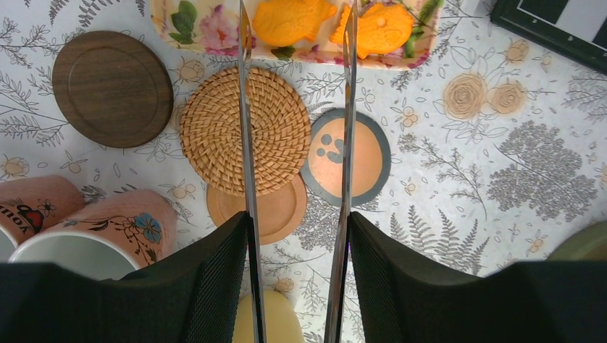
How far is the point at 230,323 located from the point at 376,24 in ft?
0.722

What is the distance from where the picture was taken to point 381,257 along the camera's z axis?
3.46 inches

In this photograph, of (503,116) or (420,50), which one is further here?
(503,116)

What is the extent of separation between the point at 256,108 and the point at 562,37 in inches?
9.76

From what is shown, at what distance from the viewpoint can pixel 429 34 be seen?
242 millimetres

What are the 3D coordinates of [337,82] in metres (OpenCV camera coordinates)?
(0.028, -0.074, 0.262)

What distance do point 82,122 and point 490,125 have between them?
350 millimetres

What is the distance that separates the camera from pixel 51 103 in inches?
9.81

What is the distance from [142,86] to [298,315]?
0.880ft

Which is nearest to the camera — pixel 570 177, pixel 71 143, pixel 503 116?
pixel 71 143

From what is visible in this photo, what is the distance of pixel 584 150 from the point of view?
0.979 feet

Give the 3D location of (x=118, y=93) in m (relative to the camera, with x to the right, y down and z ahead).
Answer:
(-0.146, -0.061, 0.244)

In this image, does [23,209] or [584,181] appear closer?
[23,209]

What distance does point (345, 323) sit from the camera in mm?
339

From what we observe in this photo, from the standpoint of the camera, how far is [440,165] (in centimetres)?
29.1

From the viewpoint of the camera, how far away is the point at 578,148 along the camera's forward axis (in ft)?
0.975

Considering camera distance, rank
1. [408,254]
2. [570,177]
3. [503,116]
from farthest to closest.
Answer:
[570,177] → [503,116] → [408,254]

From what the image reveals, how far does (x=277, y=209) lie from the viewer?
28.6cm

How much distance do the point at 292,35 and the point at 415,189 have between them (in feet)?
0.583

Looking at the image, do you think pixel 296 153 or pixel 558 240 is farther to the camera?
pixel 558 240

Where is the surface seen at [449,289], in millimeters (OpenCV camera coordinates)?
(22, 18, 46)

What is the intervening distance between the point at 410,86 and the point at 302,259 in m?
0.191

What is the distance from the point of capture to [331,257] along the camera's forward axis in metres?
0.313
